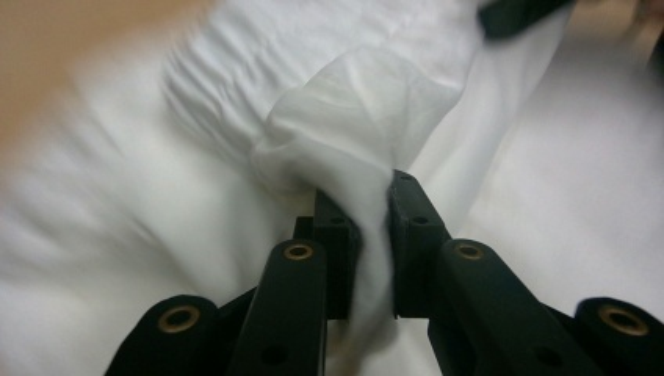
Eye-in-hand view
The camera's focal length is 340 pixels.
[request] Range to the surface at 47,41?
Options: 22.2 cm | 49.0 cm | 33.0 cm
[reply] 22.2 cm
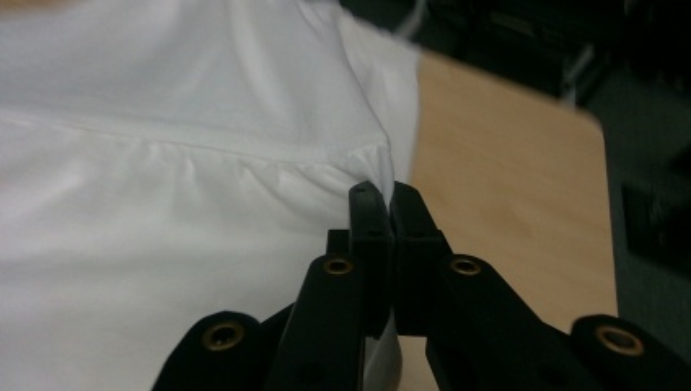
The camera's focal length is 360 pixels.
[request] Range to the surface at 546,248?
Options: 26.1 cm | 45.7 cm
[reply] 26.1 cm
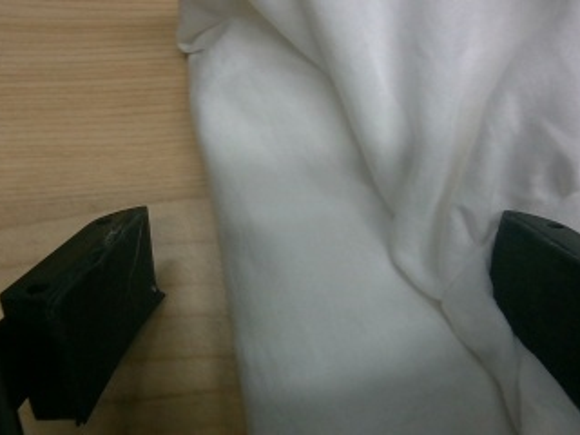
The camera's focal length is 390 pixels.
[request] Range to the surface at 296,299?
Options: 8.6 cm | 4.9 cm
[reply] 8.6 cm
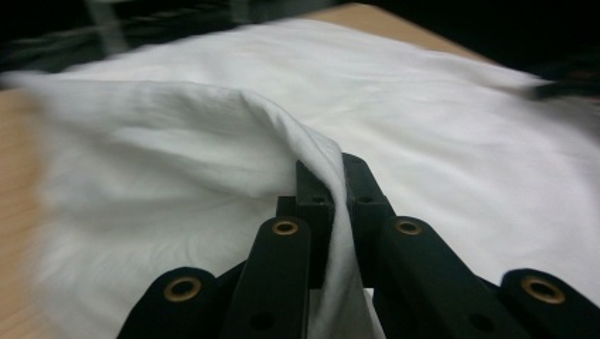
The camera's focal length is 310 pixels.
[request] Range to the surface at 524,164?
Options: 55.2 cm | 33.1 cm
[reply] 33.1 cm
